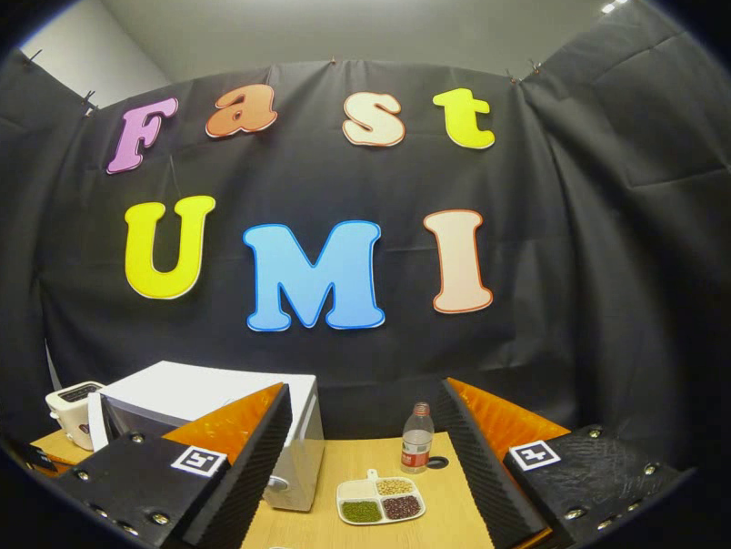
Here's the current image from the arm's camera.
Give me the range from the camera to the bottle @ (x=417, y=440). 18.9 inches
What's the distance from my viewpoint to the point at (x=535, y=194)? 28.3 inches
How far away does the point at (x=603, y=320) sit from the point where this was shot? 21.5 inches
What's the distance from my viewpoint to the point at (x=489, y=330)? 28.3 inches
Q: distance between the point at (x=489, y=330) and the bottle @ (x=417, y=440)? 15.3 inches
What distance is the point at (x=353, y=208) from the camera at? 28.4 inches
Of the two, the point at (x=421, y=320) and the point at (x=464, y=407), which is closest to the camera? the point at (x=464, y=407)
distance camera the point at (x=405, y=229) 28.9 inches
